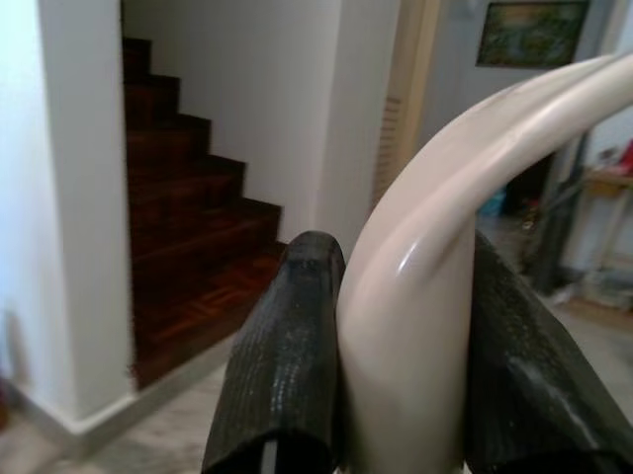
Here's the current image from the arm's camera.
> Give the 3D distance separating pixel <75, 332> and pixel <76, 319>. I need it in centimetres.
3.0 centimeters
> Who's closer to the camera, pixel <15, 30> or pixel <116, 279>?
Pixel <15, 30>
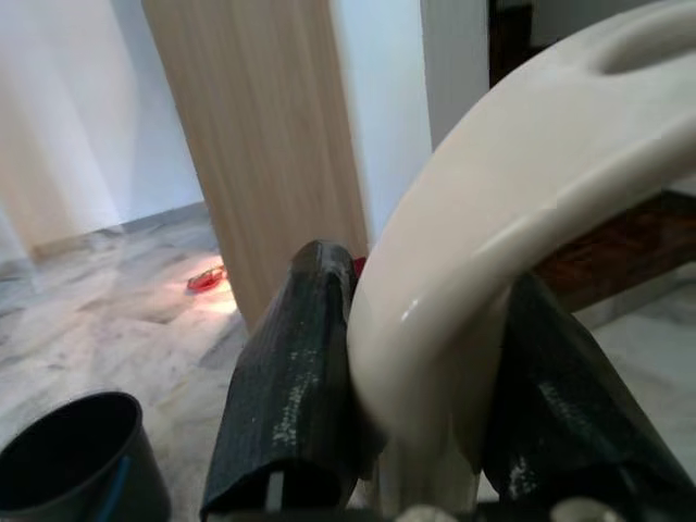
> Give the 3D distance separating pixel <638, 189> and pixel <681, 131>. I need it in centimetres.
1.1 centimeters
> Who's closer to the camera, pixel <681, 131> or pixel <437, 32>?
Pixel <681, 131>
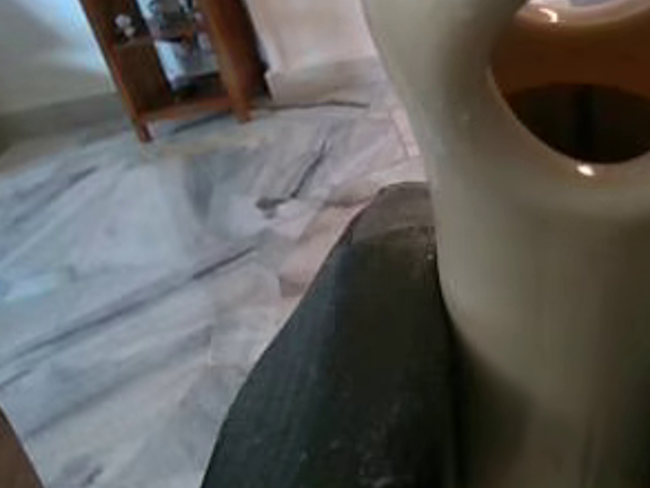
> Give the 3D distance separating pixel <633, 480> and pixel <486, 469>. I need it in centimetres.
1.5 centimeters
